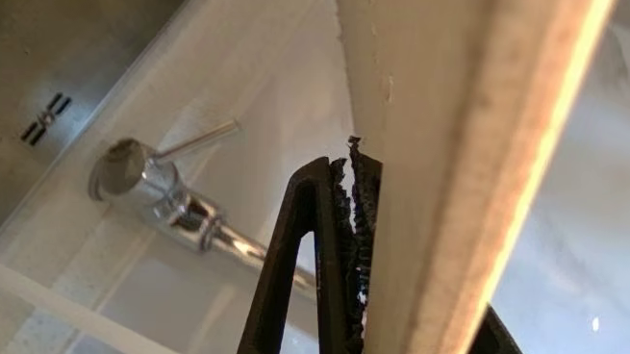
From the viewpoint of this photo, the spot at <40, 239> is 508 mm away.
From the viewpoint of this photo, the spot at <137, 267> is 576 mm away.
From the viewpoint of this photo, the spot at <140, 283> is 572 mm away.
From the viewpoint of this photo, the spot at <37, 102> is 522 mm away.
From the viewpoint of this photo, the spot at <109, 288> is 566 mm away.
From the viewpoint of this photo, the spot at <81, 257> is 567 mm away.
